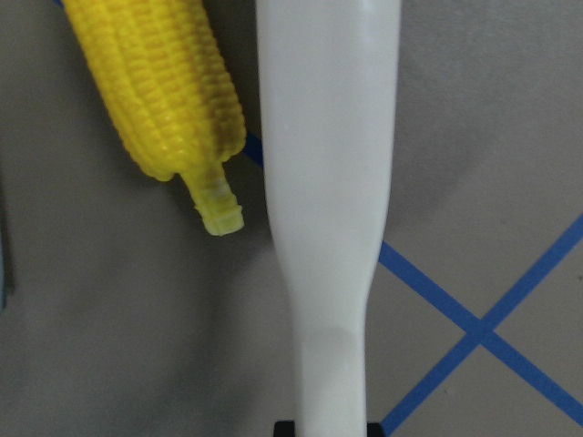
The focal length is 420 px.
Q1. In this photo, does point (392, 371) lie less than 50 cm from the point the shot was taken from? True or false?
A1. true

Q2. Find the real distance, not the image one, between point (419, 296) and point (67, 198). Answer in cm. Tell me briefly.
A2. They're about 18.5 cm apart.

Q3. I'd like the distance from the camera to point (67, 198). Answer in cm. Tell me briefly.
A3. Close to 20.5 cm.

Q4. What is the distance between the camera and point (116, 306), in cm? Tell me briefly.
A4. The camera is 21.8 cm from point (116, 306).

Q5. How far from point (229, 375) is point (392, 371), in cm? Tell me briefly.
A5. Somewhere around 8.9 cm.

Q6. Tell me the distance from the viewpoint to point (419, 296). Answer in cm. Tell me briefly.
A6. Close to 22.3 cm.

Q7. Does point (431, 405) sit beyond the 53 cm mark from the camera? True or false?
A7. false

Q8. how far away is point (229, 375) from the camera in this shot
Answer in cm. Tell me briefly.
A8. I'd estimate 22.9 cm.

